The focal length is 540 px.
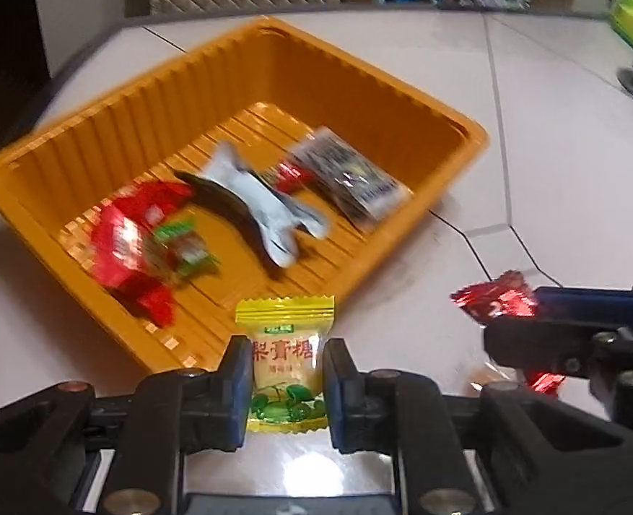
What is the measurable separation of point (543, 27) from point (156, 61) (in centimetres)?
52.5

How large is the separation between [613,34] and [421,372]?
69.3cm

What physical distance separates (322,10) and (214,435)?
57.9 centimetres

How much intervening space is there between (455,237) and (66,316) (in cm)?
27.2

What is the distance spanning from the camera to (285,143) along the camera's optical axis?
42.0 cm

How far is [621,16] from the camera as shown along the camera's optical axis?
26.79 inches

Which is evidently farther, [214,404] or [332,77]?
[332,77]

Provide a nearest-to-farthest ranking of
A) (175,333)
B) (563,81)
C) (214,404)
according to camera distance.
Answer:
(214,404), (175,333), (563,81)

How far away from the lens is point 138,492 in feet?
0.209

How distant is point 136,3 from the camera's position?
1.277 meters

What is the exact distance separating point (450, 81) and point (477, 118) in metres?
0.061

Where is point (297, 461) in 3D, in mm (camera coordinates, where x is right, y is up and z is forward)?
(-10, -109, 274)

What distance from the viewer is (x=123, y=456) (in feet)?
0.239

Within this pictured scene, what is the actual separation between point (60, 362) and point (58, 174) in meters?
0.122

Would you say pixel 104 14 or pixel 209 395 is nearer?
pixel 209 395

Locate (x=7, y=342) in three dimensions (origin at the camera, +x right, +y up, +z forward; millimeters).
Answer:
(-187, -55, 287)

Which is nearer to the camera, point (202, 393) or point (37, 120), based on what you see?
point (202, 393)

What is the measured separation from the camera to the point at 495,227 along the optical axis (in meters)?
0.400

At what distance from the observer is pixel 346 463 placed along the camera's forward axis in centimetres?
27.7

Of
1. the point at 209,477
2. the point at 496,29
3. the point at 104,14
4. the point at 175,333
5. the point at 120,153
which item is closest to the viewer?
the point at 209,477

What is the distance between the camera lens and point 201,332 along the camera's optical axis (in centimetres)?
30.9

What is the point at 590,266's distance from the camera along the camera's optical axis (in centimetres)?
39.0

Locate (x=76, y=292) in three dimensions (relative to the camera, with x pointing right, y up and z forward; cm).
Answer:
(-11.4, -1.8, 23.9)
